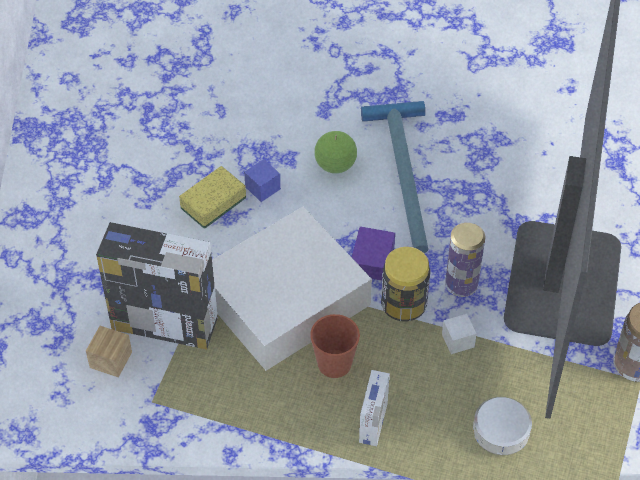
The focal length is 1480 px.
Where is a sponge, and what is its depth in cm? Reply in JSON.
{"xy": [212, 197], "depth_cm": 244.1}
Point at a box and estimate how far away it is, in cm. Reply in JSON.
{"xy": [374, 408], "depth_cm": 213.9}
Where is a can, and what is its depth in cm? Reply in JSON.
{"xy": [465, 259], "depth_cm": 227.7}
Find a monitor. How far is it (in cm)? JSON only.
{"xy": [570, 246], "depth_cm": 224.4}
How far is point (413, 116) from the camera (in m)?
2.579
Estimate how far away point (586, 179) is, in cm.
209.5
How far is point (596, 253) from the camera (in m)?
2.402
